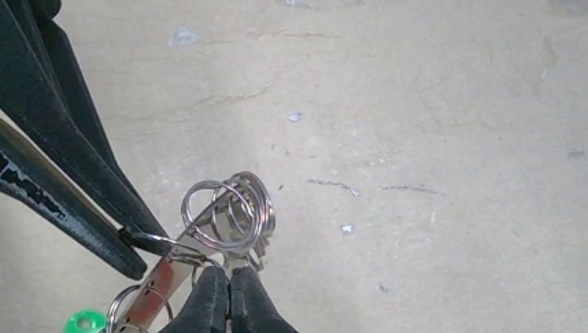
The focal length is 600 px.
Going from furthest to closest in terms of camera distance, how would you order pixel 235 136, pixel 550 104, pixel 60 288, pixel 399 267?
pixel 550 104 > pixel 235 136 > pixel 399 267 > pixel 60 288

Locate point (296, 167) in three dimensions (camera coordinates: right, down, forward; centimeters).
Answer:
(0.1, 0.1, 32.3)

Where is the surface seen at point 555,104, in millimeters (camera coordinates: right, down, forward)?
(148, -34, 358)

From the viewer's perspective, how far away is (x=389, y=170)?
1.076 feet

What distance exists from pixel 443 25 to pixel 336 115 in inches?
3.71

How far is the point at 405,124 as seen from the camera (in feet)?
1.124

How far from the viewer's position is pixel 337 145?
33.2cm

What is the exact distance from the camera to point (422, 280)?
11.84 inches

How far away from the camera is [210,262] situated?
0.519ft

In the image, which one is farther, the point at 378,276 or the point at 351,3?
the point at 351,3

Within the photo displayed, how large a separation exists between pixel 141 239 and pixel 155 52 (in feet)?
0.743

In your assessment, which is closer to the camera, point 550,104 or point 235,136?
point 235,136

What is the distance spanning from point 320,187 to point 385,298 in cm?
6.7

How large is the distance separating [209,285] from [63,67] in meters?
0.086

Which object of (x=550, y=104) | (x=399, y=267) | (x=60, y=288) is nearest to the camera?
(x=60, y=288)

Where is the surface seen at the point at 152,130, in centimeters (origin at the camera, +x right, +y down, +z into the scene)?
(-7.8, -1.9, 32.5)

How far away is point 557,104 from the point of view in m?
0.358

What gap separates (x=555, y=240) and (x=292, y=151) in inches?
5.66

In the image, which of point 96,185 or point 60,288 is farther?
point 60,288

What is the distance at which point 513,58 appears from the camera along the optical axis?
37.1 centimetres

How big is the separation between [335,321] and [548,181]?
14.2 cm

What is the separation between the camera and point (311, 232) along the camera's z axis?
30.7 cm

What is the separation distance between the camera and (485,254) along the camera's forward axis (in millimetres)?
311
